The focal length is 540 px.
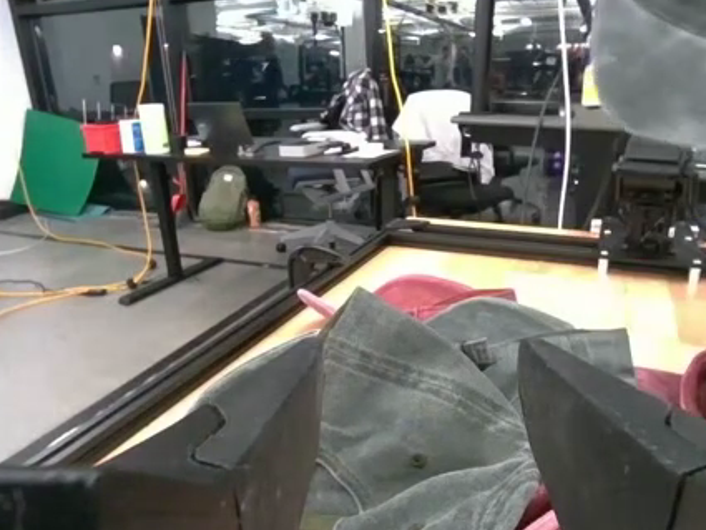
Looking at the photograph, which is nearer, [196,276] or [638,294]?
[638,294]

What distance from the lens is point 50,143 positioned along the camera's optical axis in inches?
139.05

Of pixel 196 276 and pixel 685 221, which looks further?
pixel 196 276

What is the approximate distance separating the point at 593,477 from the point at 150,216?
359.3cm

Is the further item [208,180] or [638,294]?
[208,180]

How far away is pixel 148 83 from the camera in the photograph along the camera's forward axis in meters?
3.110

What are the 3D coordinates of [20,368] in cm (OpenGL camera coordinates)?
(-114.0, -35.5, -188.1)

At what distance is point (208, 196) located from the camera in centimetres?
345.4

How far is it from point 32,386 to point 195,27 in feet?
8.355

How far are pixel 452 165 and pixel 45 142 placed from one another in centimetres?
266.2

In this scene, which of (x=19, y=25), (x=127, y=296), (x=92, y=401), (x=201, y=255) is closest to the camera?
(x=92, y=401)

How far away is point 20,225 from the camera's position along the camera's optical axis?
11.627ft

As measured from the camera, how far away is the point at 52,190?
358.7 centimetres

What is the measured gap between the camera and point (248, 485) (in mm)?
62

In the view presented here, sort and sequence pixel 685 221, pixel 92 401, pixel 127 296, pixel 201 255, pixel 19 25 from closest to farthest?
pixel 685 221, pixel 92 401, pixel 127 296, pixel 201 255, pixel 19 25

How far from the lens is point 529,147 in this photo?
120.7 cm

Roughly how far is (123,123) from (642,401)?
2.489m

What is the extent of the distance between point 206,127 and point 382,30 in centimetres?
126.9

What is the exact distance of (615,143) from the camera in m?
1.067

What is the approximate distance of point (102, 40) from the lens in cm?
345.1

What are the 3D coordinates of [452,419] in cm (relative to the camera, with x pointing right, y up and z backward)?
(5.7, -8.8, -30.4)

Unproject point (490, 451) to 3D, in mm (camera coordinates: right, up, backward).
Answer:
(78, -106, -300)

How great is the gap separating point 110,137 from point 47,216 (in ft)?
5.555
